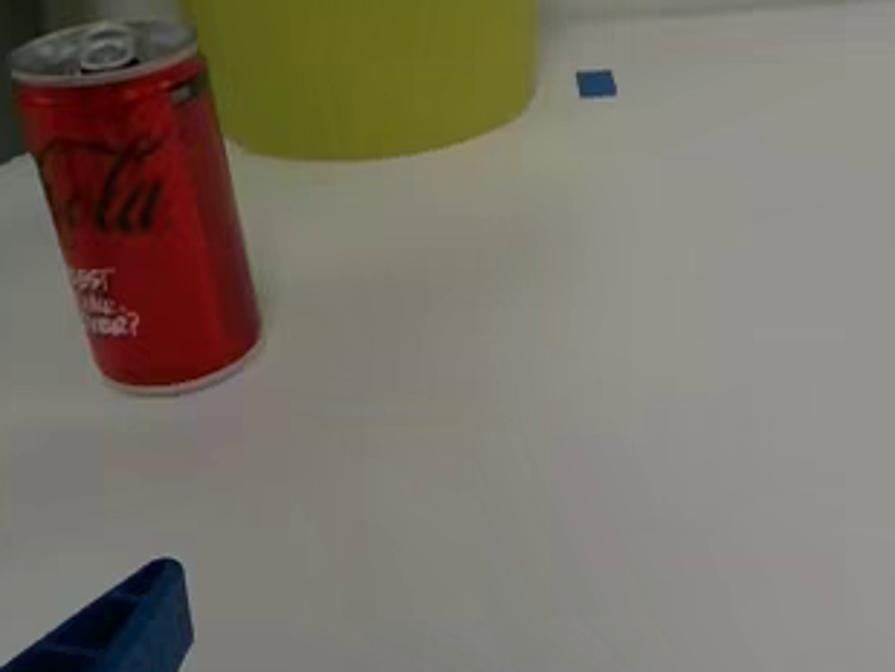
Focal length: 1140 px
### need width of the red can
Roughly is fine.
2in

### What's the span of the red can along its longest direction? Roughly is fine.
4in

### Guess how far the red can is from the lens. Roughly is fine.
13in

